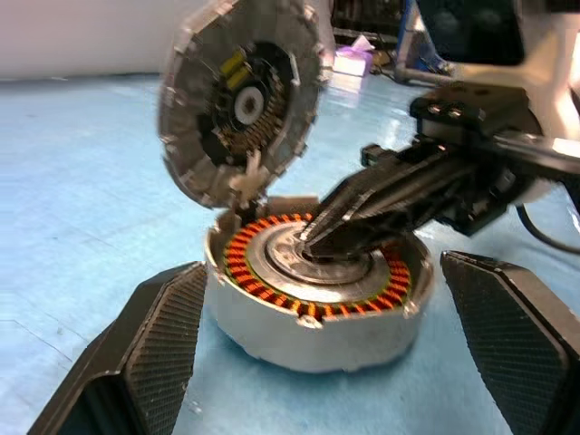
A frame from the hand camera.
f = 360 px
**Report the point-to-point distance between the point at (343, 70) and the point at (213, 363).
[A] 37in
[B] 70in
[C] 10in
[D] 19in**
[A] 37in

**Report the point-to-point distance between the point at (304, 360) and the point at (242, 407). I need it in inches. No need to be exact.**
1in

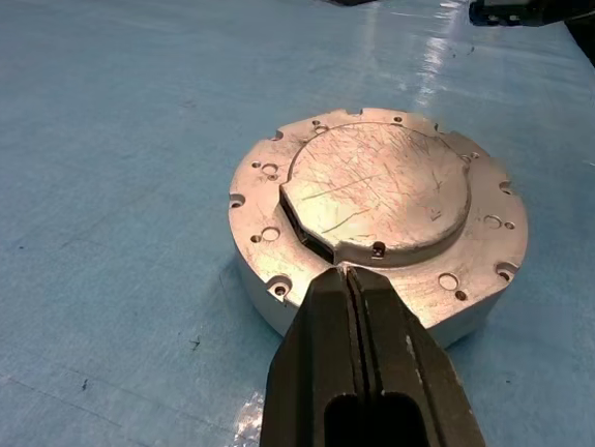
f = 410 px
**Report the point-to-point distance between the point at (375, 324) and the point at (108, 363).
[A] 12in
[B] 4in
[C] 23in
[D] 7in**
[B] 4in

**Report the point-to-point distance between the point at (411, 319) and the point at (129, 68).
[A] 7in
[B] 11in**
[B] 11in

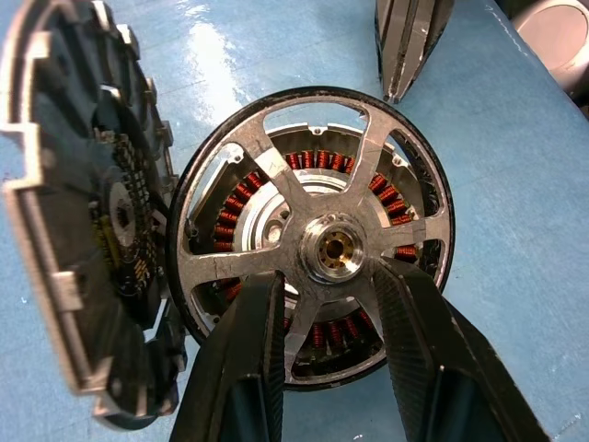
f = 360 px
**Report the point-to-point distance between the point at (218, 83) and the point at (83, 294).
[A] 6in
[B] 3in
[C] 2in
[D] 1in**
[A] 6in

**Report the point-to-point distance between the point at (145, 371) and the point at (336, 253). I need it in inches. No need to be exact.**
2in

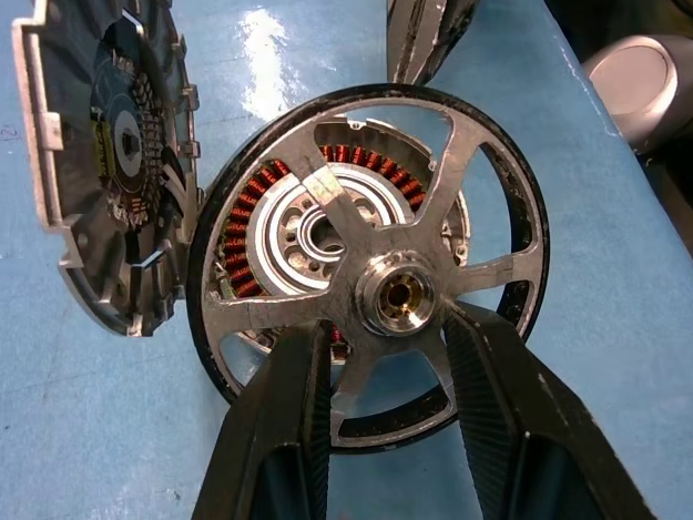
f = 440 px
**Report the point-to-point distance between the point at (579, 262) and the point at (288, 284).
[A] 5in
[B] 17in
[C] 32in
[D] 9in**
[A] 5in

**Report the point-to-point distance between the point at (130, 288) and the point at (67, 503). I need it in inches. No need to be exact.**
4in

